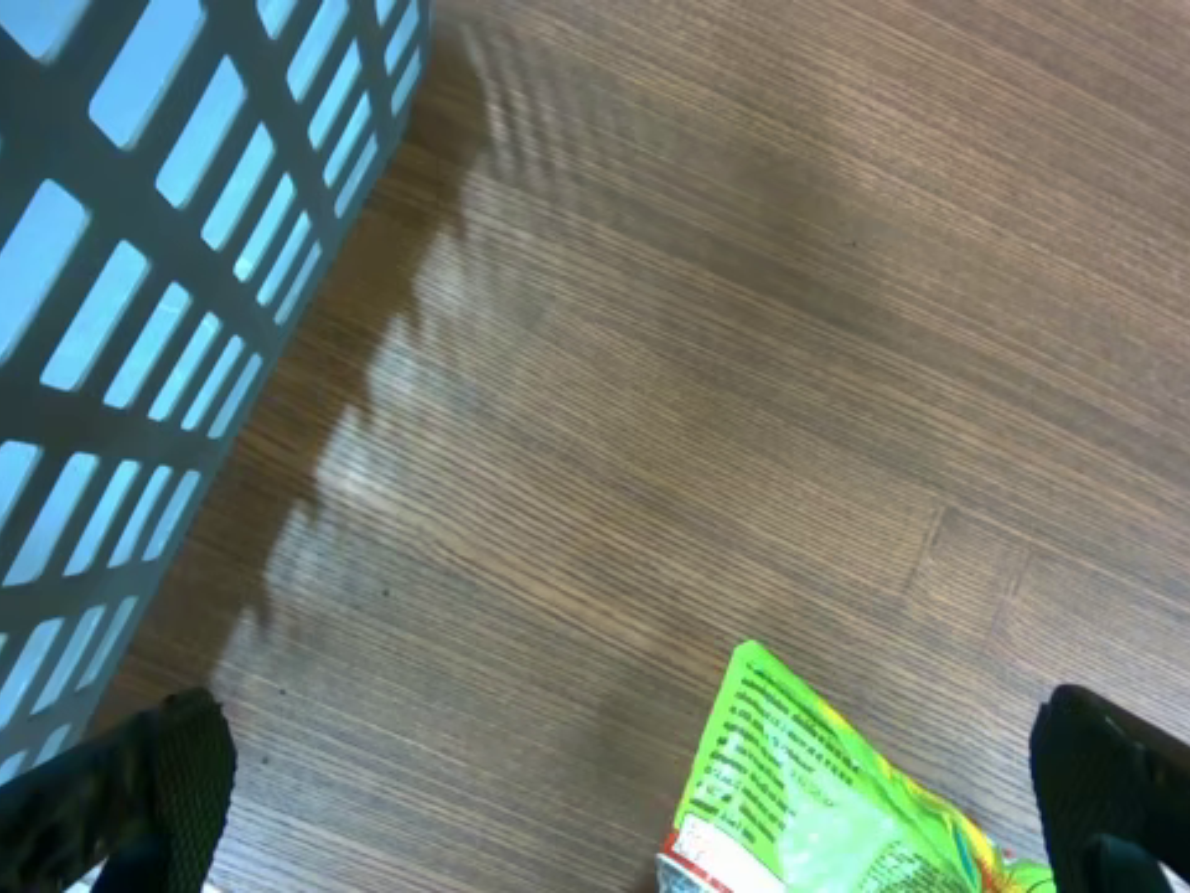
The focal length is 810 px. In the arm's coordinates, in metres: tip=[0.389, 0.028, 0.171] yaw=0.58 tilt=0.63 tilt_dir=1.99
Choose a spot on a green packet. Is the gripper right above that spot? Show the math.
Green packet: at (802, 817)
Going straight down, the gripper lands at: (570, 632)
Offset right in the picture ~ 0.073 m
Offset up in the picture ~ -0.055 m
Picture right, in the arm's axes = (cos(yaw), sin(yaw)) = (cos(0.58), sin(0.58)) = (0.836, 0.548)
Picture up, in the arm's axes = (-sin(yaw), cos(yaw)) = (-0.548, 0.836)
Move = offset right * picture right + offset up * picture up = 0.073 * (0.836, 0.548) + (-0.055) * (-0.548, 0.836) = (0.091, -0.006) m
Target = tip + move = (0.389, 0.028) + (0.091, -0.006) = (0.480, 0.022) m
Distance to move = sqrt(0.091**2 + (-0.006)**2) = 0.091 m
Lined up (within 0.02 m)? 0.091 >= 0.02, so no
